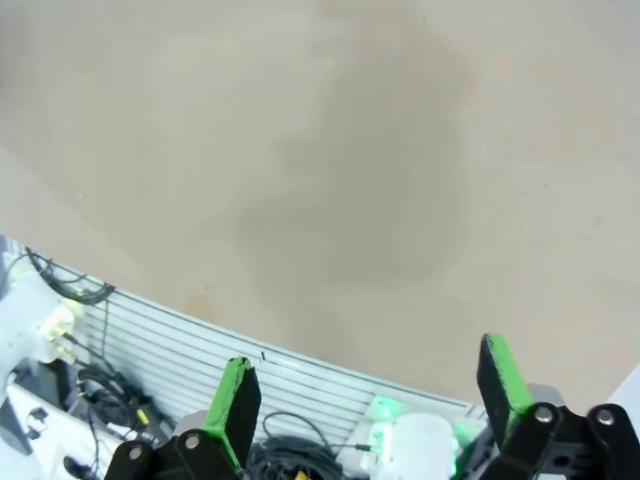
Query: Of the point at 197,310 and the point at 288,419, is the latter farther from the camera?
Result: yes
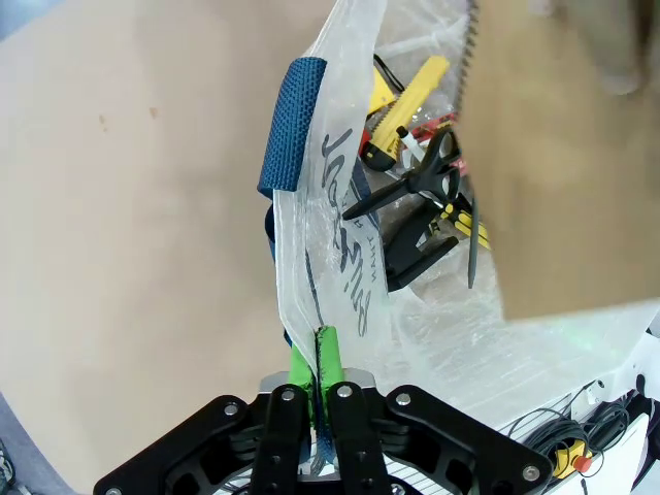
Query: Of the point at 252,422 and the point at 138,378, is the latter farther from the camera?
Result: yes
